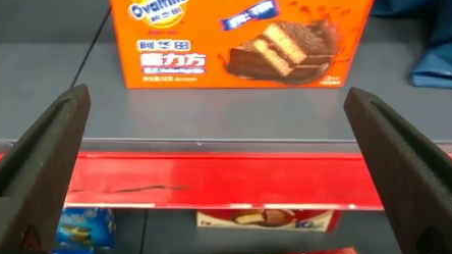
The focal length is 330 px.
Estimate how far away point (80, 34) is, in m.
0.355
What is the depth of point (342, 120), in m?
0.254
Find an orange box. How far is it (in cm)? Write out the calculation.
Location: (241, 14)
Endpoints: (113, 16), (368, 14)
Size in pixels = √((368 - 113)² + (16 - 14)²) = 255 px
True size ≈ 18.6 cm
Distance = focal length × true size / size in pixels = 330 × 18.6 / 255 = 24.1 cm
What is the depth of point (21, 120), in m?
0.261
